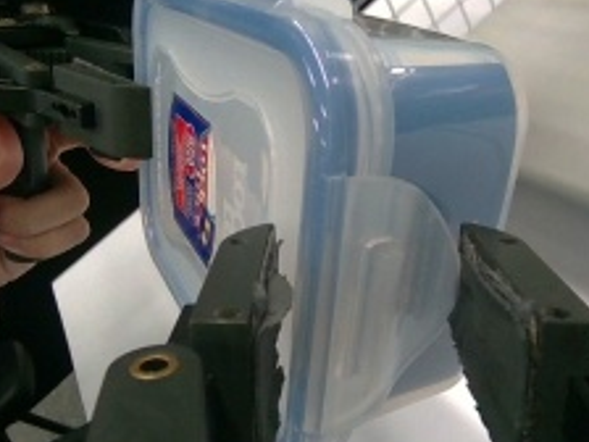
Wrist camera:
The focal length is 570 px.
[request] What's the distance to the container at (356, 93) from the camera position? Answer in a sentence.
[reply] It's roughly 86 mm from the lens.
[request] depth from camera for pixel (329, 235)
Tell me briefly.
[reply] 89 mm from the camera.
[request] Depth reading at pixel (482, 196)? Answer in a sentence.
[reply] I'd estimate 105 mm.
[request] Is pixel (327, 338) nearer than 200 mm to the camera or not? Return a boolean.
[reply] true
[request] Of pixel (537, 401) and pixel (474, 38), which one is farther from the camera? Tell me briefly.
[reply] Looks like pixel (474, 38).
[request] Tell me how far into the scene pixel (369, 72) sits, measured from the camera. Tell me briefly.
[reply] Around 87 mm.
